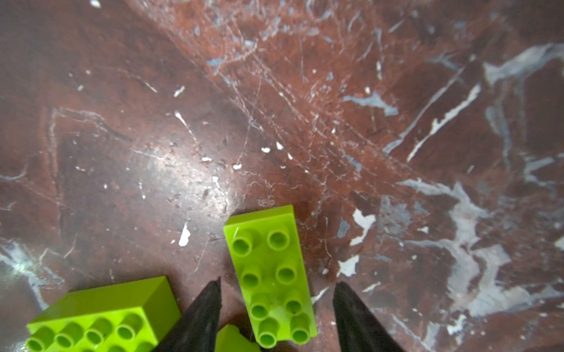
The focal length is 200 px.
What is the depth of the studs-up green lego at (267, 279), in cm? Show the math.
True span: about 3.0 cm
Edge pixels: (240, 285), (305, 272)
Span in the image = sqrt((305 - 240)^2 + (285 - 272)^2) = 66 px
Distance from the camera = focal length * true span / span in the image = 200 * 3.0 / 66 = 9.1 cm
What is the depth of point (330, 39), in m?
0.075
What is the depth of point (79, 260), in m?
0.109
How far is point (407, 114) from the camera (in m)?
0.080
